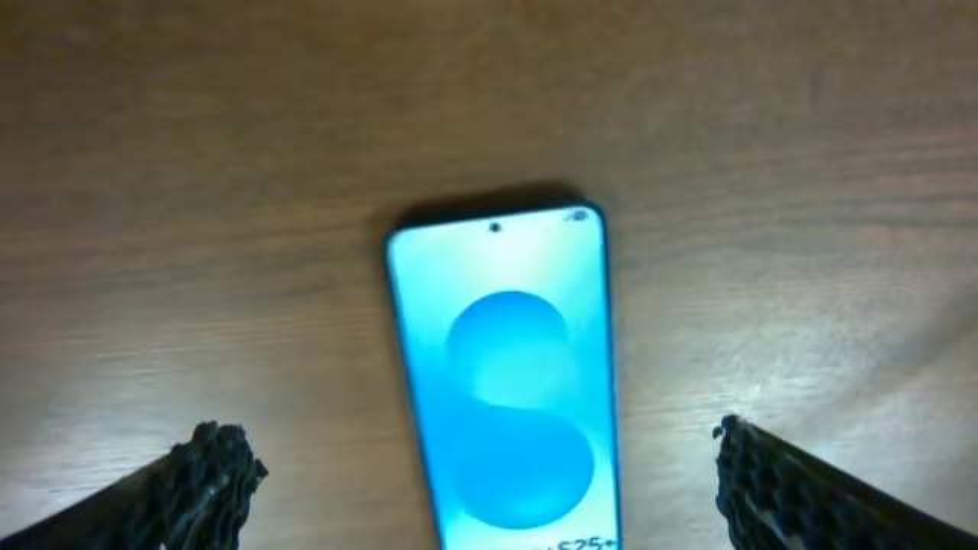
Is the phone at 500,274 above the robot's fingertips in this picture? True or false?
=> true
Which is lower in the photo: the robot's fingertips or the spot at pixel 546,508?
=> the spot at pixel 546,508
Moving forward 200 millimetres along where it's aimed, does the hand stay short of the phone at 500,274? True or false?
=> false
